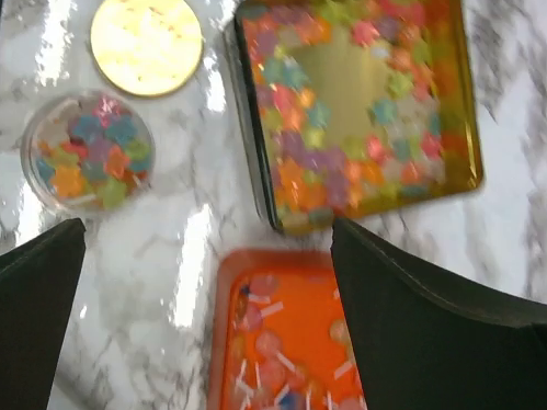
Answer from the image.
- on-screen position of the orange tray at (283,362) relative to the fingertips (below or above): Below.
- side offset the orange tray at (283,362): Right by 0.056 m.
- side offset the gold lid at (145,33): Left by 0.052 m.
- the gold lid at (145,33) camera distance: 0.321 m.
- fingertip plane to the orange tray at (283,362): 0.029 m.
